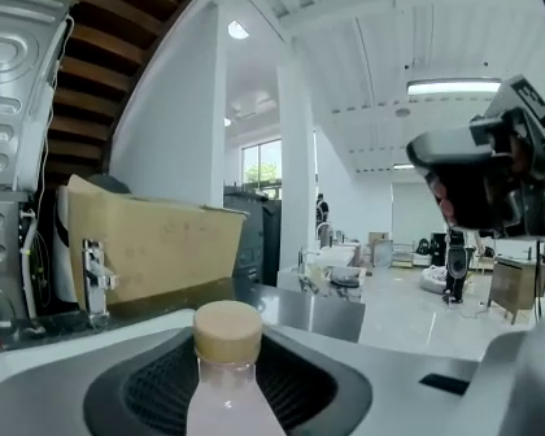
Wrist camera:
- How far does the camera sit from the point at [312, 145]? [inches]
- 67.4 inches
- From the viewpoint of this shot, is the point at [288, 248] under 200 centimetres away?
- yes
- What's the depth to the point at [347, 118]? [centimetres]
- 308.0 centimetres
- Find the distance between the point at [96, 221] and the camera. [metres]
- 0.349 metres
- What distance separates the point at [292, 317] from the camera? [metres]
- 0.433 metres
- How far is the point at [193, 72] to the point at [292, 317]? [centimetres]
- 144.9 centimetres
